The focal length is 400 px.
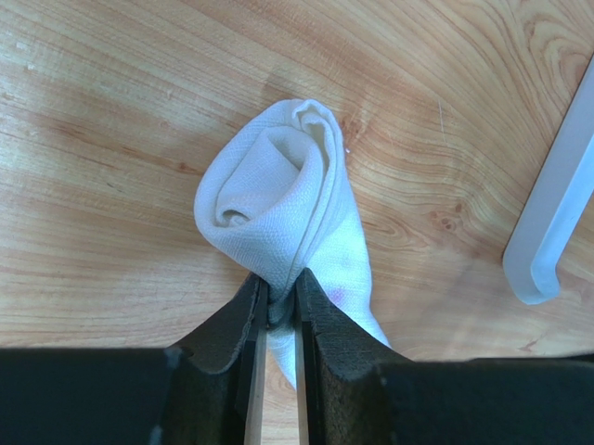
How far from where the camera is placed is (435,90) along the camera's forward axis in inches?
7.17

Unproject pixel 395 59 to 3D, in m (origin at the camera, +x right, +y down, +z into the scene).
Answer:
(0.040, -0.067, 0.165)

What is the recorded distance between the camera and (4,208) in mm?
117

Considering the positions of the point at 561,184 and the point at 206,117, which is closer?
the point at 206,117

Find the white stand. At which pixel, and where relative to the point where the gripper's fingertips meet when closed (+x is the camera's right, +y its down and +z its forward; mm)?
(580, 167), offset (167, -51, 82)

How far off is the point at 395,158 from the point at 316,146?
6.6 centimetres

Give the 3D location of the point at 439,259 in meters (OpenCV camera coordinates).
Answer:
(0.082, 0.021, 0.232)

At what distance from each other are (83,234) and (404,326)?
0.184 metres

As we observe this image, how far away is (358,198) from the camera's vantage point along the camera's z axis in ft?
0.604

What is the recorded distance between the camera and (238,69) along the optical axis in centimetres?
13.6

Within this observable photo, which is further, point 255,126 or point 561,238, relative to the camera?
point 561,238

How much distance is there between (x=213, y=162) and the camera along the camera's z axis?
14.2 cm

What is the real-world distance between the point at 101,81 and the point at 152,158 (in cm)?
2.8

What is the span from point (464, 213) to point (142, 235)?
6.79 inches

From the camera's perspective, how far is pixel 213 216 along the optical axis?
134mm

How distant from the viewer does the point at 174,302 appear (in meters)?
0.158

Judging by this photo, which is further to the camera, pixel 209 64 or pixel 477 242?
pixel 477 242

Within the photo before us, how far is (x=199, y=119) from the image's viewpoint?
135mm
